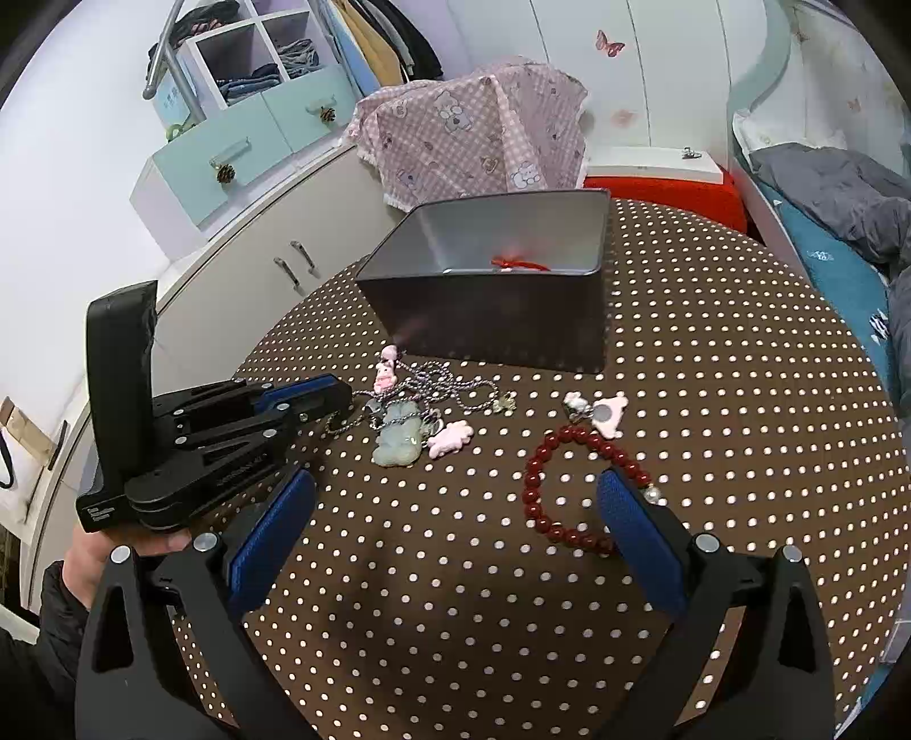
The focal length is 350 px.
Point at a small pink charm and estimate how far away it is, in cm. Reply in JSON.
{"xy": [454, 438], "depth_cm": 18.1}
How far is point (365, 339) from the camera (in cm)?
27.3
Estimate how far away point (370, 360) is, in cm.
25.5
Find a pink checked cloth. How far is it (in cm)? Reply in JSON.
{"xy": [498, 129], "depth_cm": 75.5}
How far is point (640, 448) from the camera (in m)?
0.149
